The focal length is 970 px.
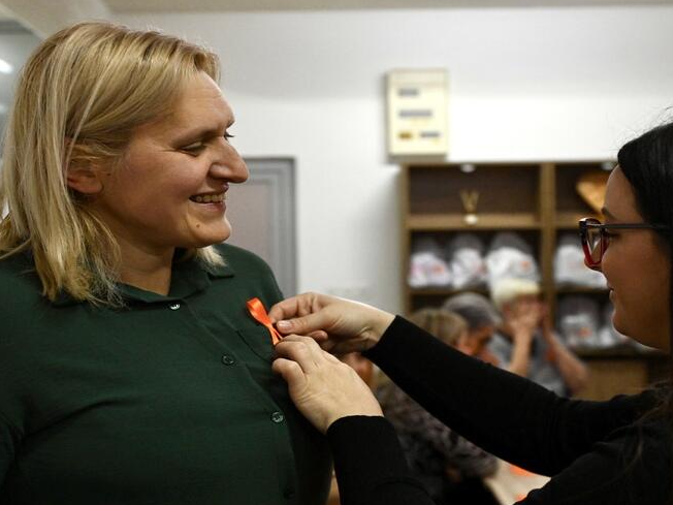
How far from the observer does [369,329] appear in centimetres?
169

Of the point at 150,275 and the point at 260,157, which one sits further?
the point at 260,157

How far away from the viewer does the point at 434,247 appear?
18.7ft

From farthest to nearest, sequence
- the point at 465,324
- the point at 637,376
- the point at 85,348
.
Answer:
the point at 637,376
the point at 465,324
the point at 85,348

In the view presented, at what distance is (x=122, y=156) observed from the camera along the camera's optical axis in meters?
1.27

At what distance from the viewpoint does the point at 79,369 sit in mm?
1154

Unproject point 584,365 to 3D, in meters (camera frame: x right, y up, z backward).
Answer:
(1.41, -0.64, -5.58)

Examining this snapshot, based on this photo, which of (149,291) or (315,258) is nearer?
(149,291)

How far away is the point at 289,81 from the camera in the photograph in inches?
232

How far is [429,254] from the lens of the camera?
5634 mm

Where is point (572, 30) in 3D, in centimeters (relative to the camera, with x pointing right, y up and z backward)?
(142, 134, -592)

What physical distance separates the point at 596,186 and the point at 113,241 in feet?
15.5

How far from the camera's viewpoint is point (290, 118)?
5.89 metres

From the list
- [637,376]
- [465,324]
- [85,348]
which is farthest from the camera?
[637,376]

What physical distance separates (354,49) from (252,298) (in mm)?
4618

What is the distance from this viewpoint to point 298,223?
591cm

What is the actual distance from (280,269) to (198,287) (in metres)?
4.59

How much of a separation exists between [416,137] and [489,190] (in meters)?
0.54

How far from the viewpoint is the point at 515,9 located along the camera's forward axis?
5.89 meters

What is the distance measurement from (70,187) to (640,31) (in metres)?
5.30

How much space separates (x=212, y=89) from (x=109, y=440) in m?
0.49

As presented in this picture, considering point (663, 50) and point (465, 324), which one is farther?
point (663, 50)

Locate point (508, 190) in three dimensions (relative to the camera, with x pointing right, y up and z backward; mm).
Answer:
(1012, 365, -5766)
